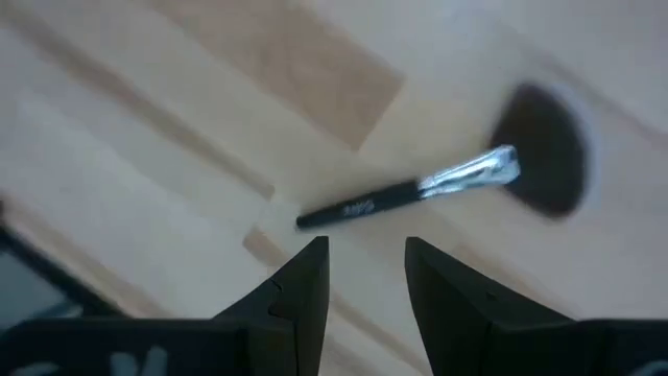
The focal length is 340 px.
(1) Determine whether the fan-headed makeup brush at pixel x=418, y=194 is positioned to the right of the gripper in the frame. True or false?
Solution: true
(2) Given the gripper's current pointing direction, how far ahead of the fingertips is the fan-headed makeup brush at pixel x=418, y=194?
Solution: 6.1 cm
